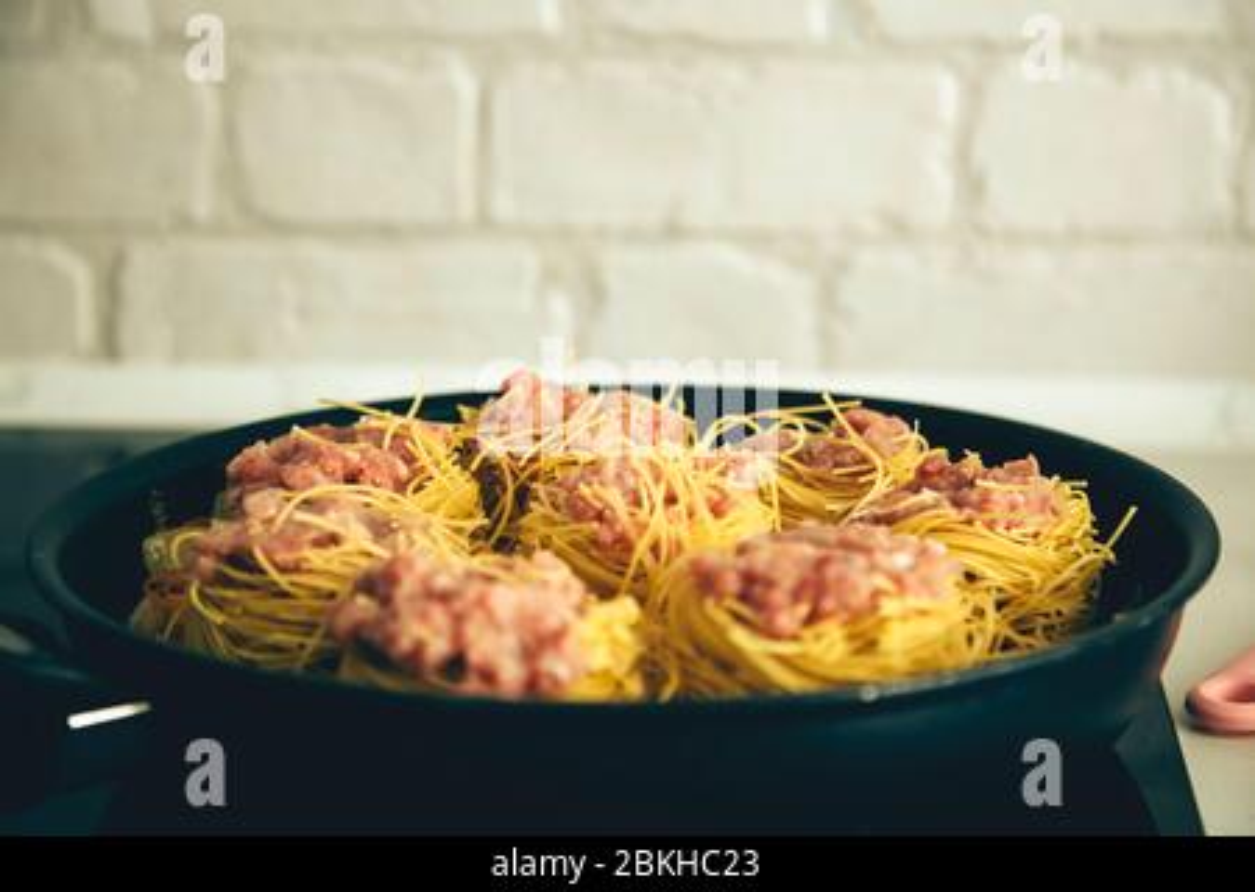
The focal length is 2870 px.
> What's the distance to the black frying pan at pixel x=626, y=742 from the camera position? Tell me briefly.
The z-distance from the camera to the black frying pan at pixel x=626, y=742 is 66.4cm.
